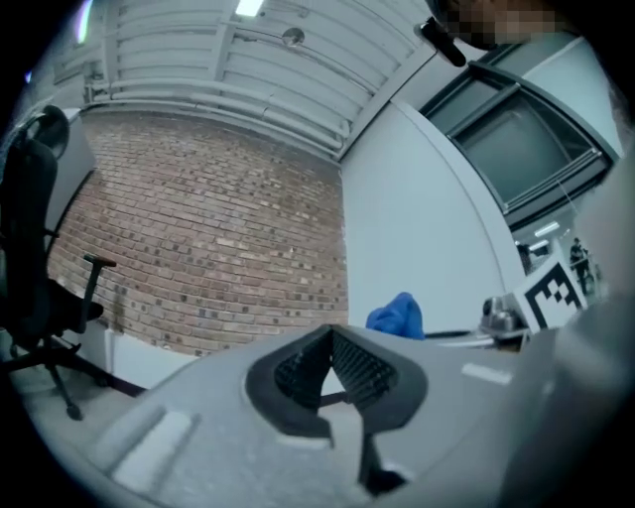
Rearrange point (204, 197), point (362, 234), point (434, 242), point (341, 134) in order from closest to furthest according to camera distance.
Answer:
point (434, 242) → point (204, 197) → point (362, 234) → point (341, 134)

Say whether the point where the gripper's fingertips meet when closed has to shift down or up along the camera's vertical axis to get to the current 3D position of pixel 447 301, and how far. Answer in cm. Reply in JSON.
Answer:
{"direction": "down", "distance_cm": 18.6}

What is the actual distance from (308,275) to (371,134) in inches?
65.35

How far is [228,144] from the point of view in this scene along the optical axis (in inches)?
43.41

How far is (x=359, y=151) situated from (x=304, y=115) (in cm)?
73.3

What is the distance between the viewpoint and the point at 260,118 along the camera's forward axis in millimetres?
1198

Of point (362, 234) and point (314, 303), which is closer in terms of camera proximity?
point (314, 303)

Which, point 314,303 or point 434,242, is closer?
point 434,242

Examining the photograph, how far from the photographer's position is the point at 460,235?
1.906 feet

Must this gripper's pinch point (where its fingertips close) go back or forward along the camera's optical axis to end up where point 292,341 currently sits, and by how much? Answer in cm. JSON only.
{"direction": "back", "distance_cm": 2.8}

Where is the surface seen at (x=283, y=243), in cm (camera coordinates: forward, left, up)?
(107.7, 29.4, 6.2)

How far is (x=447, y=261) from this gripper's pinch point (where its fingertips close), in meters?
0.806

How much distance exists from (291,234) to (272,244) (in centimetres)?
17.5

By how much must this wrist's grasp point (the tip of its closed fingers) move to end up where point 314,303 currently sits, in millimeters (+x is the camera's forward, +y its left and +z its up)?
(929, 73, -317)

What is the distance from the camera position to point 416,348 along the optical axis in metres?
0.064

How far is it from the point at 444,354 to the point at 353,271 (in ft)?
3.890

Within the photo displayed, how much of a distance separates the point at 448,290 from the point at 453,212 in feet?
1.323

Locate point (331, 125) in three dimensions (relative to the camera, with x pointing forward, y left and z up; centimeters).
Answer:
(129.9, -9.3, 134.3)

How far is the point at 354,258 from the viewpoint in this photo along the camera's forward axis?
1.245 meters

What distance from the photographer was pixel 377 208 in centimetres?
113.9

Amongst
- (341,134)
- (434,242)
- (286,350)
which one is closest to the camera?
(286,350)

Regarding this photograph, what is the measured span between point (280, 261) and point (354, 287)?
612mm

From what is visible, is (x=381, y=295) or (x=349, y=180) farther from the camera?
(x=349, y=180)

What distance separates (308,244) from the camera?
3.879ft

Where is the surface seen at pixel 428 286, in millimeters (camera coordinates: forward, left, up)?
(689, -560, -184)

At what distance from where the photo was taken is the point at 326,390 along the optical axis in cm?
77.4

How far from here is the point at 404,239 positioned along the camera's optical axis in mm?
880
